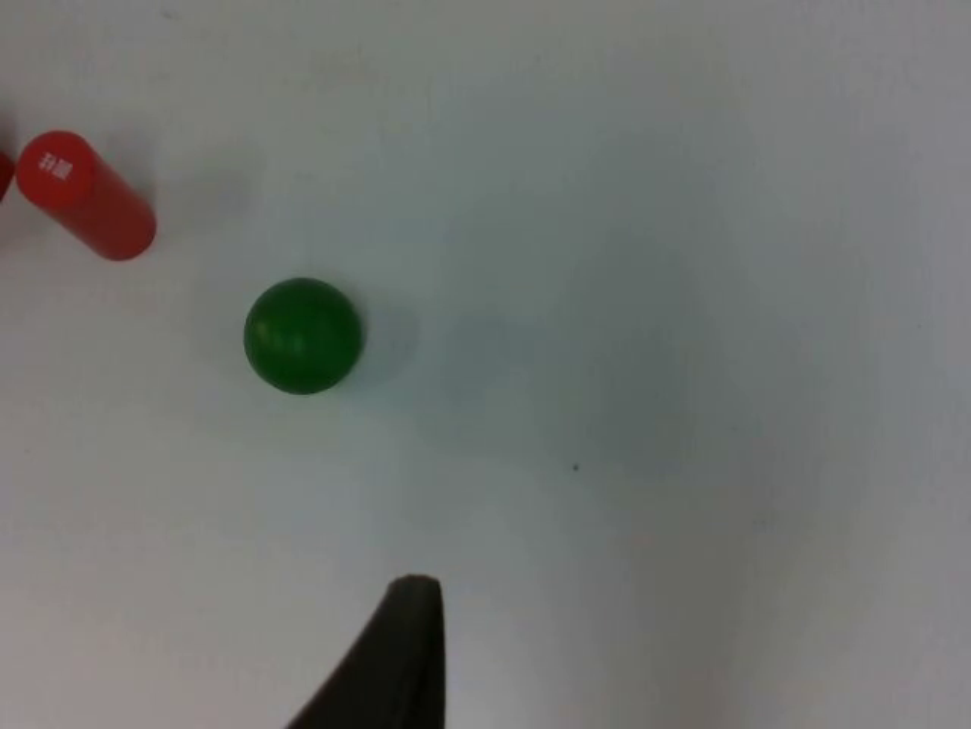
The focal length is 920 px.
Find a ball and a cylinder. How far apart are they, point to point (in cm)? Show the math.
Ball: at (304, 334), depth ≈ 33.9 cm
Cylinder: at (88, 196), depth ≈ 33.3 cm
Offset in the image plane ≈ 9.0 cm
Depth offset = 33.9 - 33.3 = 0.6 cm
Total distance = √(offset in the image plane² + depth offset²) = √(9.0² + 0.6²) = 9.0 cm
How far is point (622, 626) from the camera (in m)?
0.349
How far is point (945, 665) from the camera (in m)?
0.344
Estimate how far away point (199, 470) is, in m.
0.365
